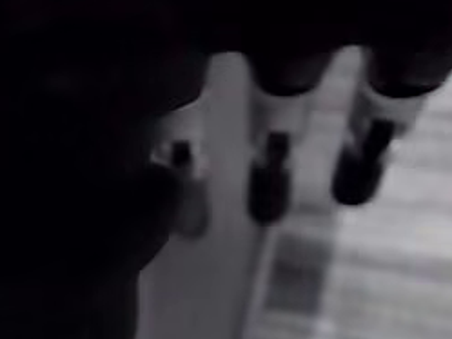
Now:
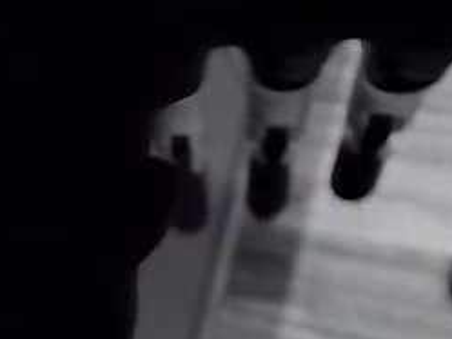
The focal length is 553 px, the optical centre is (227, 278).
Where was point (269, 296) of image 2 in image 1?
[298, 308]
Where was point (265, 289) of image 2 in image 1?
[293, 301]
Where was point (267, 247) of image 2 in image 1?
[297, 260]
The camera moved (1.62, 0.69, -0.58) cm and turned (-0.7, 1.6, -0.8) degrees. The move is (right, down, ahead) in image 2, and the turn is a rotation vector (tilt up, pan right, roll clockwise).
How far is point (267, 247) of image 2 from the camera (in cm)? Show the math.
In image 1: (297, 260)
Lens distortion: small
Corrected for the turn = (297, 260) rotated by (0.7, -1.6, 0.8) degrees = (282, 254)
Shift in x = 282 - 267 = 15 px
Pixels from centre = 282 - 227 = 55 px
Depth = (focal length × move right - pixels from centre × move ahead) / shift = (553 × 1.62 - 55 × (-0.58)) / 15 = (895.86 - (-31.9)) / 15 = 927.76 / 15 = 61.9 cm
